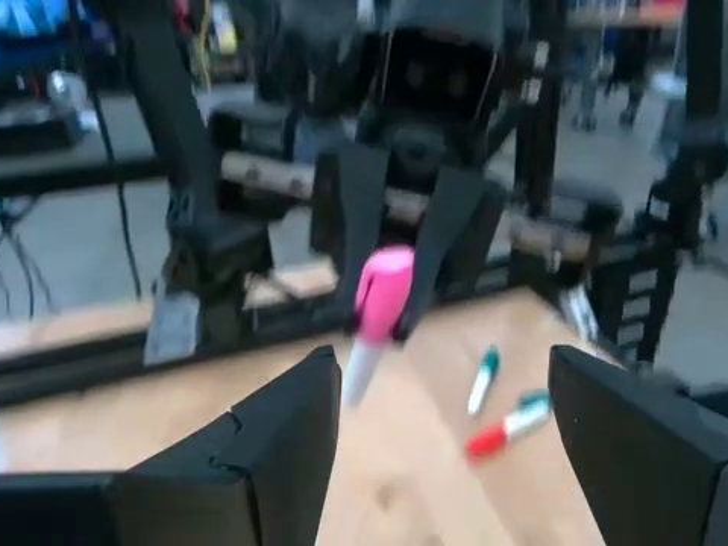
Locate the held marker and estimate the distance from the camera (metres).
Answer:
(384,293), 0.150 metres

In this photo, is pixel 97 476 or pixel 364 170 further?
pixel 364 170

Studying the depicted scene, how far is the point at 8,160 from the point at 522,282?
794 mm

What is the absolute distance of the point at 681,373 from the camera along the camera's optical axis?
5.116 ft

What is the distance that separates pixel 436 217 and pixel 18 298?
2.86m

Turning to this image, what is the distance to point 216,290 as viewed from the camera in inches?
20.16

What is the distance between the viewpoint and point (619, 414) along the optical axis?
0.07m

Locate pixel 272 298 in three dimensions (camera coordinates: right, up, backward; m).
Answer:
(-0.109, -0.030, -0.596)

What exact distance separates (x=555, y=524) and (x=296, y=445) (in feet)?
1.07

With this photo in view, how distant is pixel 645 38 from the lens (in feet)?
12.16

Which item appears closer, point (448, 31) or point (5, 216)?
point (448, 31)

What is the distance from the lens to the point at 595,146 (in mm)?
3891

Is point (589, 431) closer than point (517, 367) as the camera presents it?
Yes

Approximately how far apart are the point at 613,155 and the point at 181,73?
3891mm

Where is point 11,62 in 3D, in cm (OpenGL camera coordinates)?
(-55.3, 33.0, -80.4)

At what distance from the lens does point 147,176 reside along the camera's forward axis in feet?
2.68

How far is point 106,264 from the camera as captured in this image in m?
2.65

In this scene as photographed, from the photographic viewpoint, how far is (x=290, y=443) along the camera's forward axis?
0.240 ft
